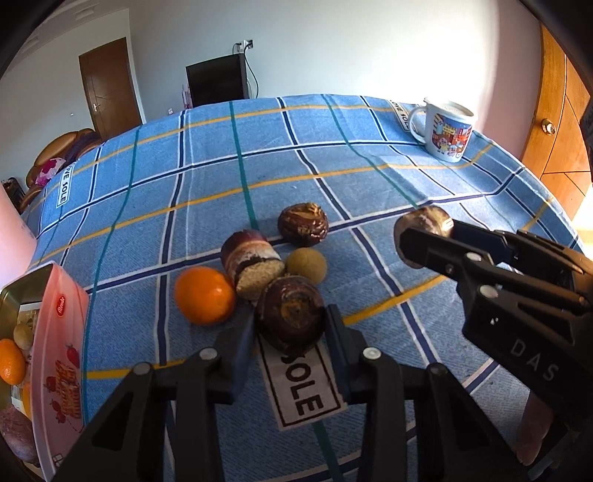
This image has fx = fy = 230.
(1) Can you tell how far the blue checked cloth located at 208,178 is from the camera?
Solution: Approx. 24.3 centimeters
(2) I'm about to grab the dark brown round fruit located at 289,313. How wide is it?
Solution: Approx. 3.8 centimeters
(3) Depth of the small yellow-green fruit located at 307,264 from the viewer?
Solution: Approx. 13.3 centimeters
